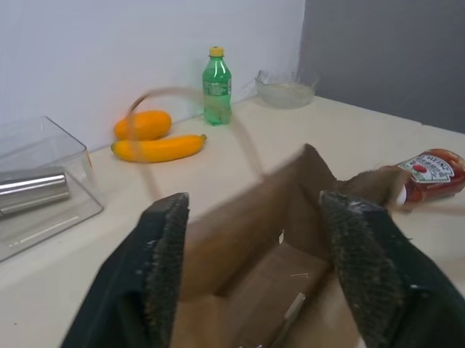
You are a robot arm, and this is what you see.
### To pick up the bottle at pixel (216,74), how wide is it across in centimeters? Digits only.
5.8

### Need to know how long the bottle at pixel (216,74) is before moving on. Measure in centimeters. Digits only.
16.6

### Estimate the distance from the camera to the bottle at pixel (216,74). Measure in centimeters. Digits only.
59.0

